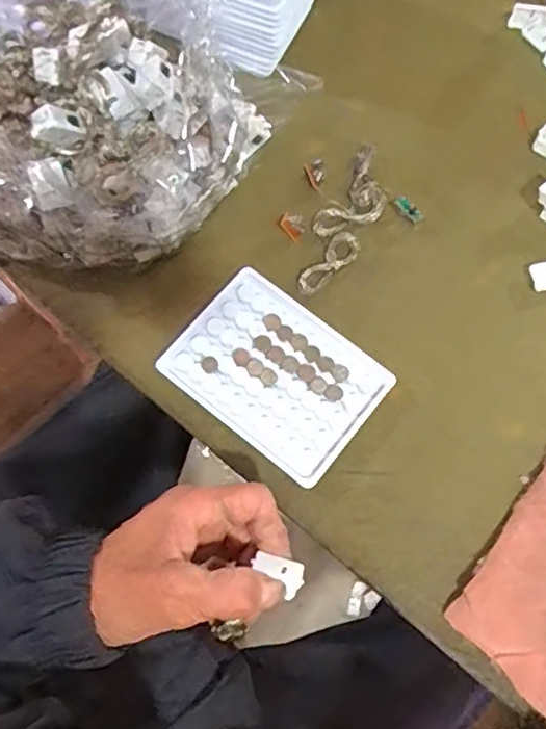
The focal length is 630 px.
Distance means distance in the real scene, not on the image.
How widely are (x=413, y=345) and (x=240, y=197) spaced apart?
0.541ft

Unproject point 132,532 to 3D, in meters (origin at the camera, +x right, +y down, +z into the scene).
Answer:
(-0.070, 0.085, 0.319)

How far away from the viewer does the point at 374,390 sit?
0.41 meters

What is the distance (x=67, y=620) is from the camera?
297 millimetres

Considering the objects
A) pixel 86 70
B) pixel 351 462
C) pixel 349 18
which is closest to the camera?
pixel 86 70

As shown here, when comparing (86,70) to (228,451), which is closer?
(86,70)

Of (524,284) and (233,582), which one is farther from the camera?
(524,284)

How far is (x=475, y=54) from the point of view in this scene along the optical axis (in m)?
0.53

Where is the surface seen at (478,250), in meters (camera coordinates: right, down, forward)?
(0.151, -0.083, 0.461)

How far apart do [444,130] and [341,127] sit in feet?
0.27

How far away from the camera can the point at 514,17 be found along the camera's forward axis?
1.723 ft

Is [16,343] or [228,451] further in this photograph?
[16,343]

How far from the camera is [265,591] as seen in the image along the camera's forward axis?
0.31 metres

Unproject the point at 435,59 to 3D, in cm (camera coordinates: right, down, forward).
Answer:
(13.3, -24.8, 52.3)

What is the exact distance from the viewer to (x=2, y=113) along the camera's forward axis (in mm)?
379

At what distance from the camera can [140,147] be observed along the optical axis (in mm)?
377

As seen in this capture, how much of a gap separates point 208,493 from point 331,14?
0.41 meters

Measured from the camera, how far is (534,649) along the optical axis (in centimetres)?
35.9

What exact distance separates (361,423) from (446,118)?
0.863 feet

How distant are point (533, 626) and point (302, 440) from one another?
0.18 m

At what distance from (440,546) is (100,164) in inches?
12.43

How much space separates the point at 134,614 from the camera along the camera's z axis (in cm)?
29.4

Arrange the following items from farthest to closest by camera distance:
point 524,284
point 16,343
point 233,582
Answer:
point 16,343, point 524,284, point 233,582
